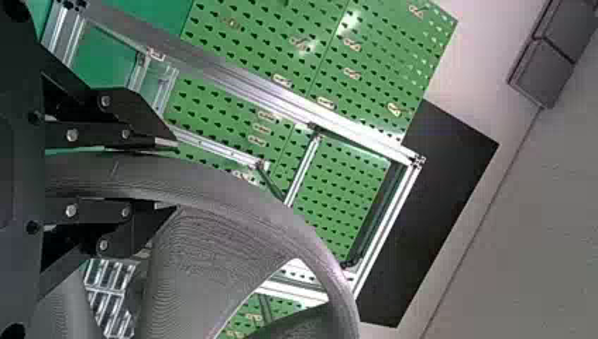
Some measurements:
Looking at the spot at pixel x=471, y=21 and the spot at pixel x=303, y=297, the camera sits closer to the spot at pixel x=303, y=297.
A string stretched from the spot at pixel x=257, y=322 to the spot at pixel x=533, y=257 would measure 1.4 m.
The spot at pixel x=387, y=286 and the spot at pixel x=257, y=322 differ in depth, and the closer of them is the spot at pixel x=257, y=322.
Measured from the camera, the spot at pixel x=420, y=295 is 1.8 m away.
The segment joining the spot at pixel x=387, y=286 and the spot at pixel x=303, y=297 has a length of 1.4 m.
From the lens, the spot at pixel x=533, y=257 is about 1.6 m away.
